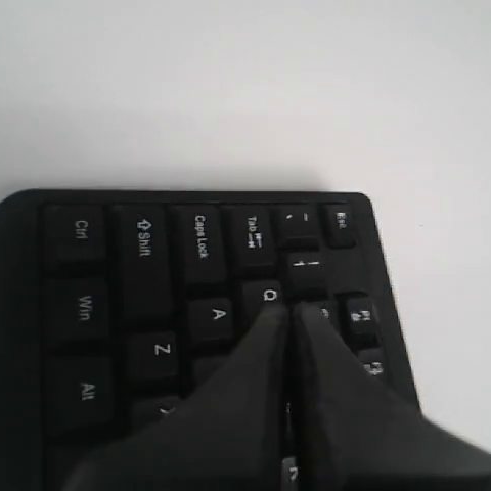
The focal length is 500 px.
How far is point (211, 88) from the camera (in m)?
0.221
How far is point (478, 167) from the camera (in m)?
0.280
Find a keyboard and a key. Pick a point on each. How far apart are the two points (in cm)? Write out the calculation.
Keyboard: at (117, 297), depth: about 15.6 cm
Key: at (78, 383), depth: about 14.3 cm
Offset in the image plane: about 2.3 cm
Depth offset = 15.6 - 14.3 = 1.3 cm
Total distance = sqrt(offset in the image plane^2 + depth offset^2) = sqrt(2.3^2 + 1.3^2) = 2.6 cm
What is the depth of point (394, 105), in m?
0.268
